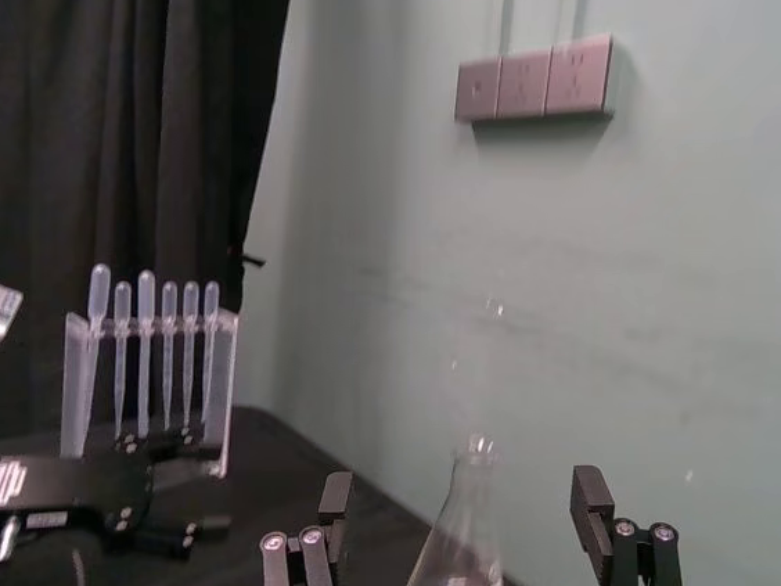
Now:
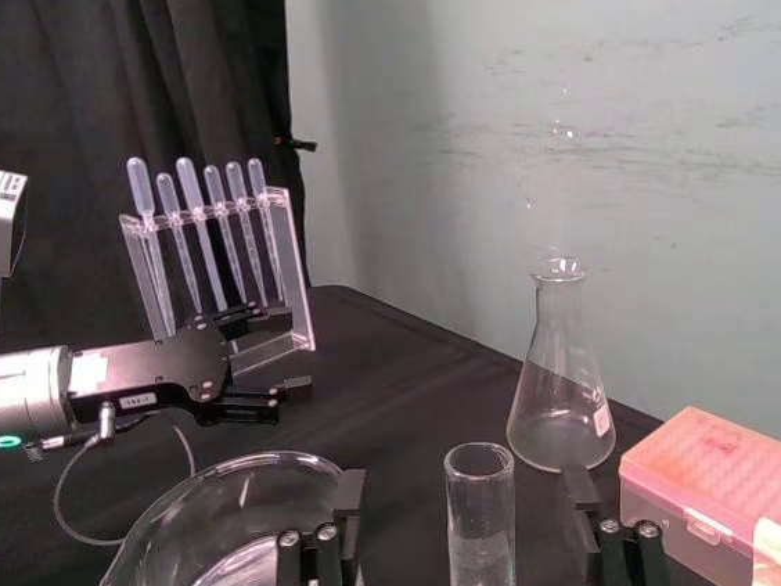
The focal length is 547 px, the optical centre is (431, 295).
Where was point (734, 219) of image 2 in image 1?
[629, 414]
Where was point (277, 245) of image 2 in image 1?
[213, 367]
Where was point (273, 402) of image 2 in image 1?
[188, 540]
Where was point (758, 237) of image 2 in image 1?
[646, 434]
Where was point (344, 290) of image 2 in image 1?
[263, 414]
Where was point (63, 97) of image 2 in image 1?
[25, 171]
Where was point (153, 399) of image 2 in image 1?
[63, 520]
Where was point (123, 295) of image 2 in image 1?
[20, 373]
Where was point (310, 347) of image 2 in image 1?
[221, 471]
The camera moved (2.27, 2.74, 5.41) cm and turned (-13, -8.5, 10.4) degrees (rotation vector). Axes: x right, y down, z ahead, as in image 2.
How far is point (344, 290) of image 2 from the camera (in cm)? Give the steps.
In image 1: (263, 414)
Lens distortion: small
With the camera's turn undone = (263, 414) rotated by (13, 8.5, -10.4) degrees = (363, 306)
Shift in x = 363 - 344 = 19 px
Pixels from centre = 363 - 431 = -68 px
Depth = (focal length * move right - pixels from centre * move ahead) / shift = (547 * 2.27 - (-68) * 5.41) / 19 = (1241.69 - (-367.88)) / 19 = 1609.57 / 19 = 84.7 cm
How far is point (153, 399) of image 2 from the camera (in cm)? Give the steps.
In image 1: (63, 520)
Lens distortion: small
With the camera's turn undone = (63, 520) rotated by (13, 8.5, -10.4) degrees = (220, 421)
Shift in x = 220 - 153 = 67 px
Pixels from centre = 220 - 431 = -211 px
Depth = (focal length * move right - pixels from centre * move ahead) / shift = (547 * 2.27 - (-211) * 5.41) / 67 = (1241.69 - (-1141.51)) / 67 = 2383.2 / 67 = 35.6 cm
